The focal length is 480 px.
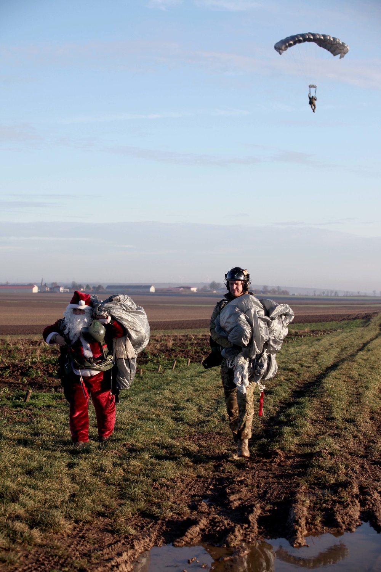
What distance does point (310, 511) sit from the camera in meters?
4.69

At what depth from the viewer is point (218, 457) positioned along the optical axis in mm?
6305

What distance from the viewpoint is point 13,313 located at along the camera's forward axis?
196 feet

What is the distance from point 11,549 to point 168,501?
5.35 ft

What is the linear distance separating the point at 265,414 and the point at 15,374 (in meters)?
7.64

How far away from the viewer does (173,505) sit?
15.6ft

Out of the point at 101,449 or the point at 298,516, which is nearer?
the point at 298,516

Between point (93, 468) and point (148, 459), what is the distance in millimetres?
796

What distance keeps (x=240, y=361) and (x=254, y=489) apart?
1.51m

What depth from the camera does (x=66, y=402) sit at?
982 centimetres

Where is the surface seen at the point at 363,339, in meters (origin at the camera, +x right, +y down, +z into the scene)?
(9.42, 2.90, 26.06)

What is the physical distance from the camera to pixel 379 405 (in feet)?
32.4

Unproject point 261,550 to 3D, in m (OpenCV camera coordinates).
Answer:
(0.60, 2.23, 4.04)

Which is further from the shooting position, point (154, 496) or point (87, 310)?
point (87, 310)

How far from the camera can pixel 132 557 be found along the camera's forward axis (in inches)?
151

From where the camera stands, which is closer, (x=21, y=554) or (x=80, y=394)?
(x=21, y=554)

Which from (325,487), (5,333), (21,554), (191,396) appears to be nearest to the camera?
(21,554)

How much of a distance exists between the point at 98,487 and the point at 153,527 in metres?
0.88

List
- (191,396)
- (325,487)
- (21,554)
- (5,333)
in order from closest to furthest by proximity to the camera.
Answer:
1. (21,554)
2. (325,487)
3. (191,396)
4. (5,333)

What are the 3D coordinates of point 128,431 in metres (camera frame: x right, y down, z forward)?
(-0.90, 2.13, 6.98)

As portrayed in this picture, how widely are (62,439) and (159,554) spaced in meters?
2.89

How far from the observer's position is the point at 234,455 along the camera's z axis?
623cm

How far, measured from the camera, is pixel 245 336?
589 centimetres
